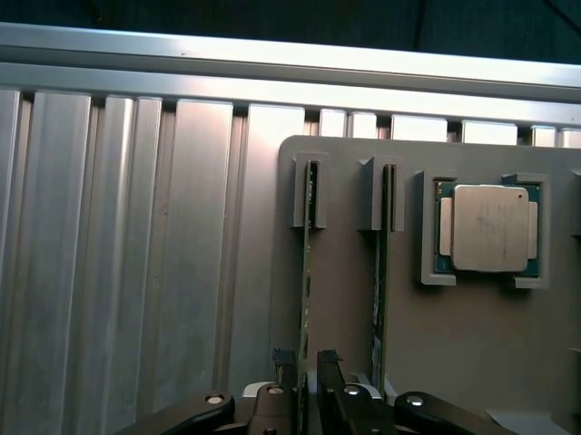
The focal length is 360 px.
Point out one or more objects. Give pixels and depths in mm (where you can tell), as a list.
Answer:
- ram (305, 289)
- grey holder (343, 304): 187 mm

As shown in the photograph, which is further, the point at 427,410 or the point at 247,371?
the point at 247,371

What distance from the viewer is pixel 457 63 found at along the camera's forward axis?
201 millimetres

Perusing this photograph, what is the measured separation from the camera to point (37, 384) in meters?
0.19

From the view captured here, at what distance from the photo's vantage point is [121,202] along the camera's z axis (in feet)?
0.64

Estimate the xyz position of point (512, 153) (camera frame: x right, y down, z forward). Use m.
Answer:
(0.121, -0.037, 0.192)

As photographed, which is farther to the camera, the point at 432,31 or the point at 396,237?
the point at 432,31

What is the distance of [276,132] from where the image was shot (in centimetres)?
19.7

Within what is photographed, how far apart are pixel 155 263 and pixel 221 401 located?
124 mm

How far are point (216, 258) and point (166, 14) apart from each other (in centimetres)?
113.4

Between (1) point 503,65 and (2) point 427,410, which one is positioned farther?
(1) point 503,65

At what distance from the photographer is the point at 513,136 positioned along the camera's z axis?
0.652ft

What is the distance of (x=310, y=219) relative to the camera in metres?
0.17

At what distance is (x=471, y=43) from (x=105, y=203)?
1236 millimetres

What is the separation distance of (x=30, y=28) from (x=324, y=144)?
0.18m

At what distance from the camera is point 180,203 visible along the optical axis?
19.6cm

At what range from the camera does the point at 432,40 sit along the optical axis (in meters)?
1.08

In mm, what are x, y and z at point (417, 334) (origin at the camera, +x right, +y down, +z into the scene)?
(66, 59, 186)
